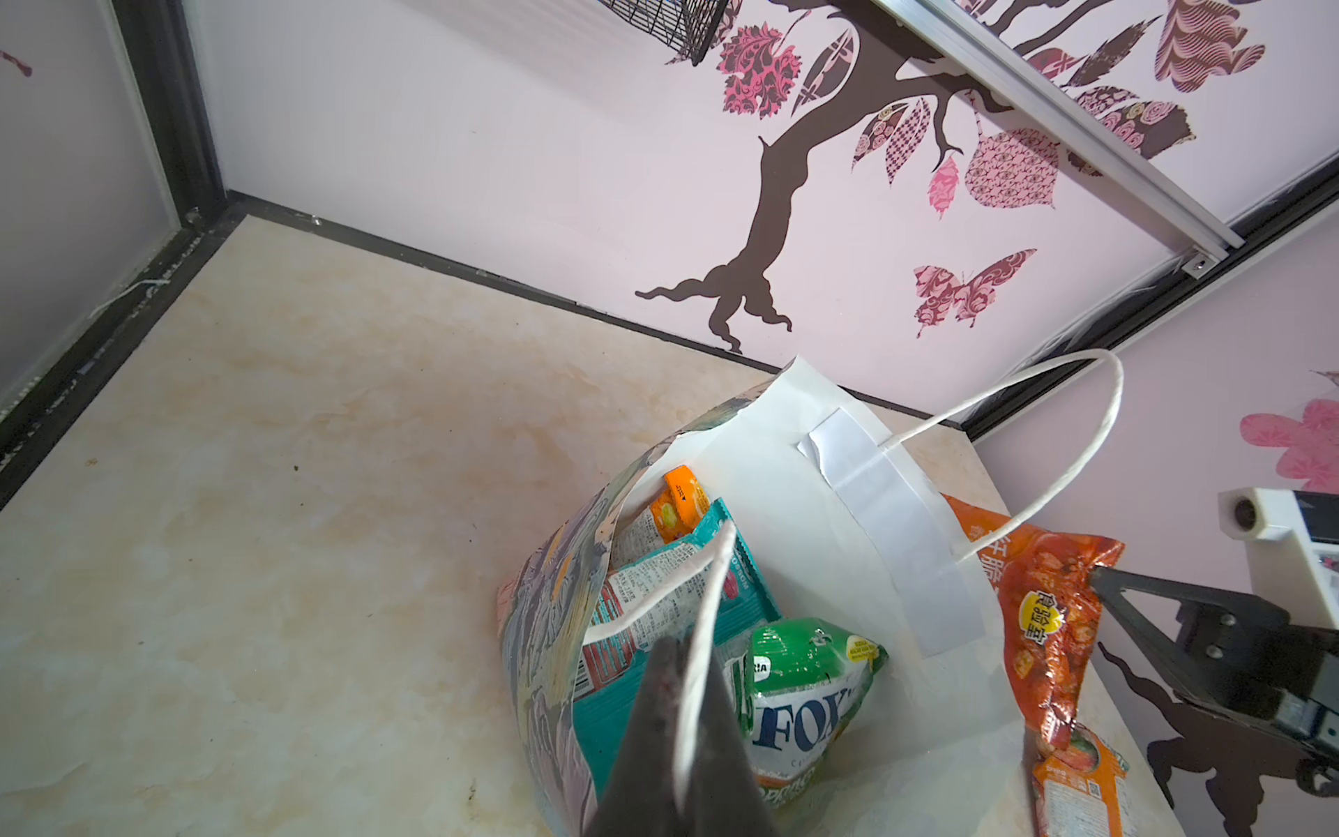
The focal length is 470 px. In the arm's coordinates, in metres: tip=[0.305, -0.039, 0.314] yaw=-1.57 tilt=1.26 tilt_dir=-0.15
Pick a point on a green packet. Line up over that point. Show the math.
Green packet: at (804, 696)
Going straight down, the gripper lands at: (474, 812)
Offset right in the picture ≈ 0.113 m
Offset up in the picture ≈ 0.027 m
Picture right, in the arm's axes = (cos(yaw), sin(yaw)) = (cos(-1.57), sin(-1.57)) = (0.001, -1.000)
Picture up, in the arm's axes = (-sin(yaw), cos(yaw)) = (1.000, 0.001)
Move = offset right × picture right + offset up × picture up = 0.113 × (0.001, -1.000) + 0.027 × (1.000, 0.001) = (0.027, -0.113) m
Goal = tip + move = (0.305, -0.039) + (0.027, -0.113) = (0.332, -0.152) m
Length of the move = √(0.027² + (-0.113)²) = 0.116 m
Lined up already (within 0.02 m)? 0.116 ≥ 0.02, so no
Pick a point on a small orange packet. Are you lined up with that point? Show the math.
Small orange packet: at (681, 499)
Going straight down, the gripper lands at: (474, 812)
Offset right in the picture ≈ 0.081 m
Offset up in the picture ≈ 0.153 m
Picture right, in the arm's axes = (cos(yaw), sin(yaw)) = (cos(-1.57), sin(-1.57)) = (0.001, -1.000)
Picture up, in the arm's axes = (-sin(yaw), cos(yaw)) = (1.000, 0.001)
Move = offset right × picture right + offset up × picture up = 0.081 × (0.001, -1.000) + 0.153 × (1.000, 0.001) = (0.153, -0.081) m
Goal = tip + move = (0.305, -0.039) + (0.153, -0.081) = (0.458, -0.120) m
Length of the move = √(0.153² + (-0.081)²) = 0.173 m
Lined up (within 0.02 m)? 0.173 ≥ 0.02, so no
